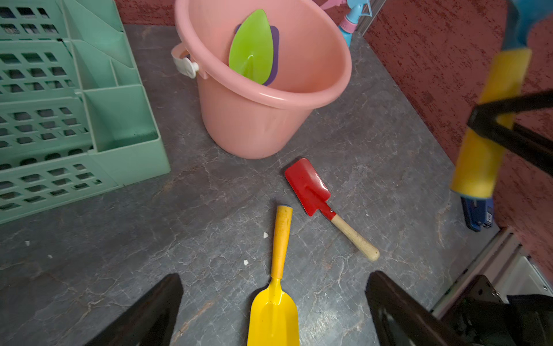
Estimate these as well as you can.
- Is the pink bucket @ (254,116) rightward of where the gripper currently is? True or false?
- False.
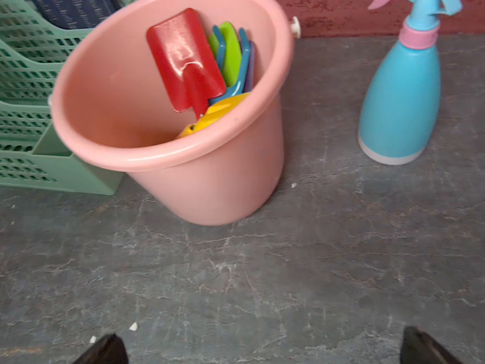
- Is the light-blue spray bottle @ (404,90) rightward of where the gripper currently is? True or false?
- True.
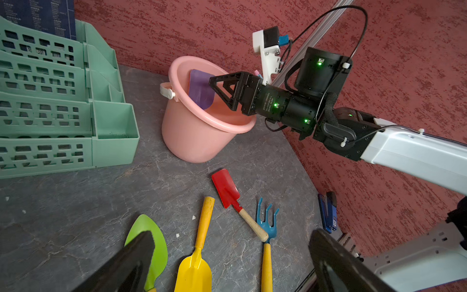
- Is the red flat-bladed spade @ (227,191) rightward of where the gripper currently is? True or false?
- False.
